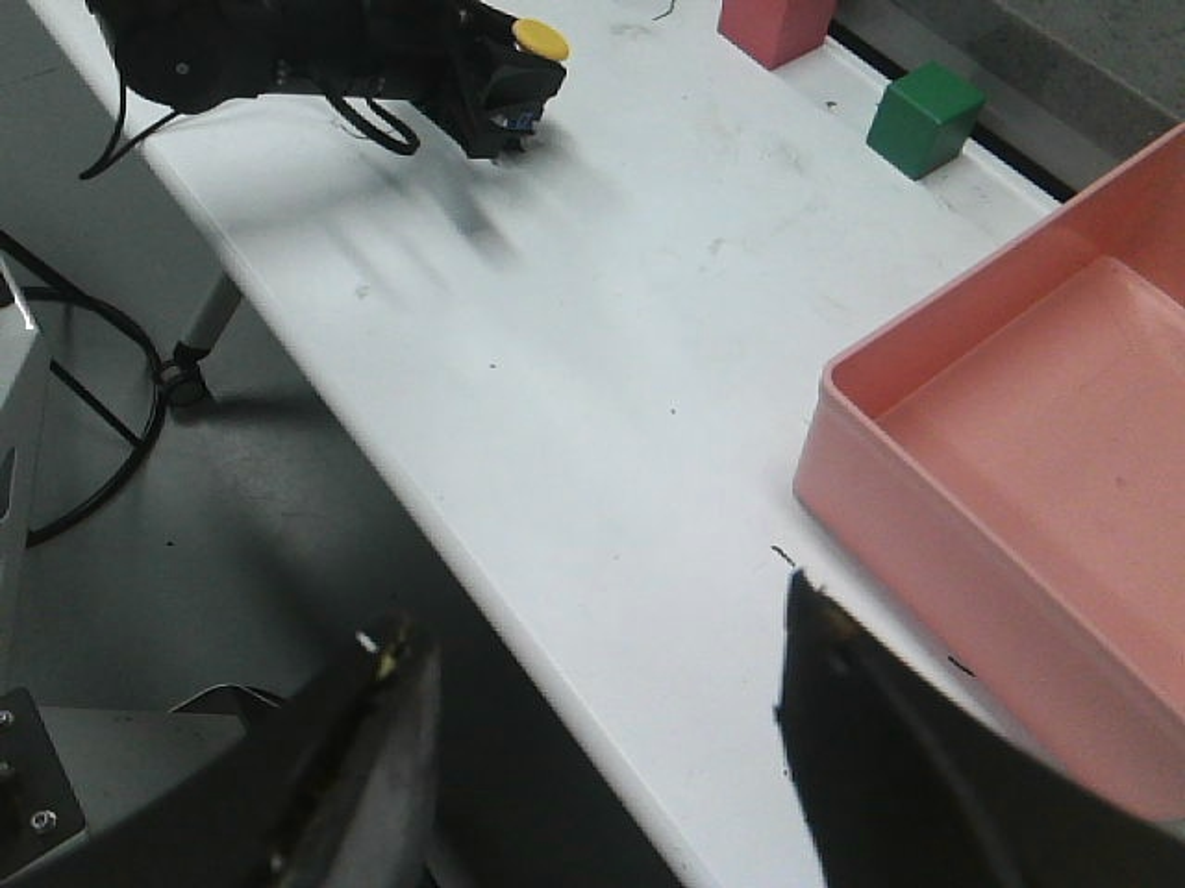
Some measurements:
| object width the green cube | 6 centimetres. |
| the green cube vs the pink bin at [993, 457] nearer | The pink bin. |
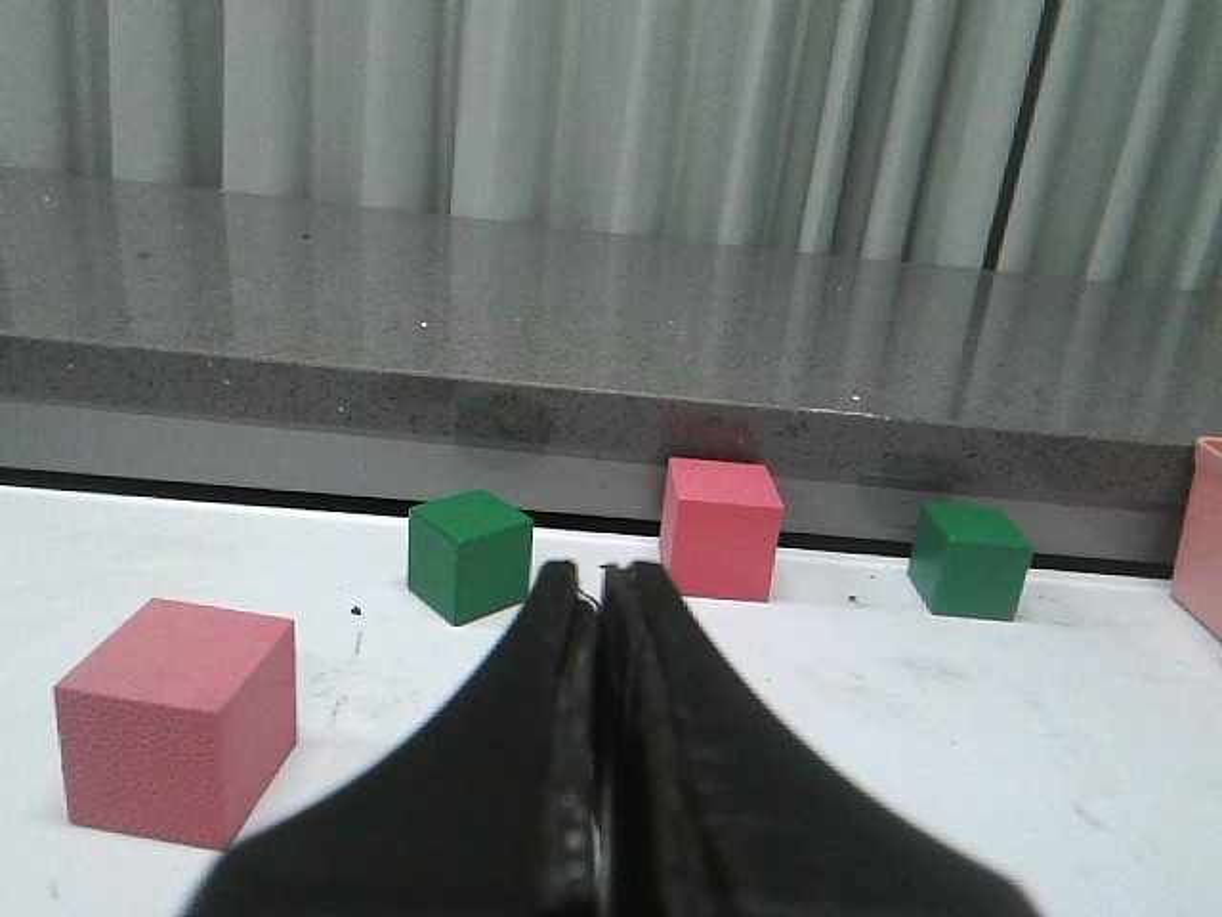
| object width the pink cube at [176, 715] | 9 centimetres. |
| the green cube at [468, 539] vs the pink cube at [176, 715] nearer | The pink cube. |
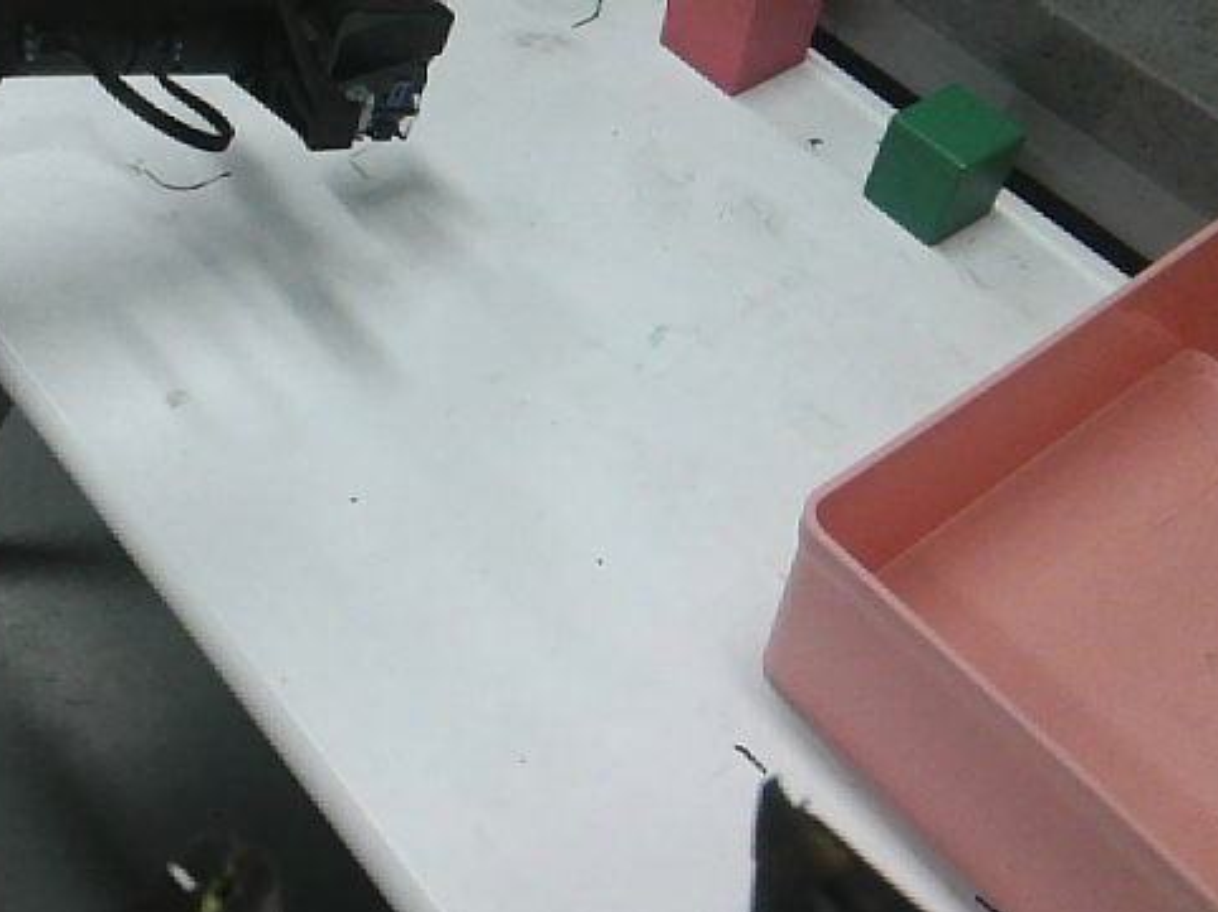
| the green cube vs the pink bin nearer | The pink bin. |
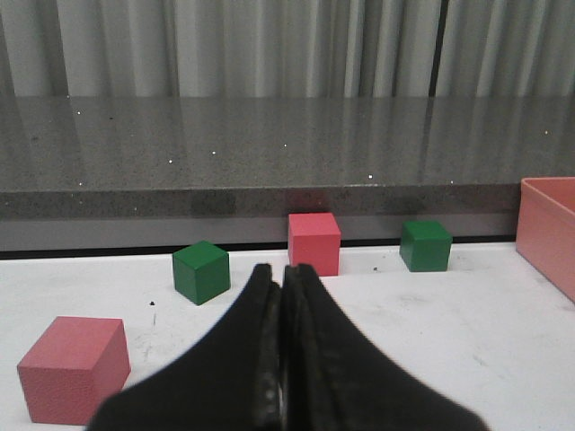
| the pink cube at [76, 365] vs the green cube at [200, 265] nearer | The pink cube. |
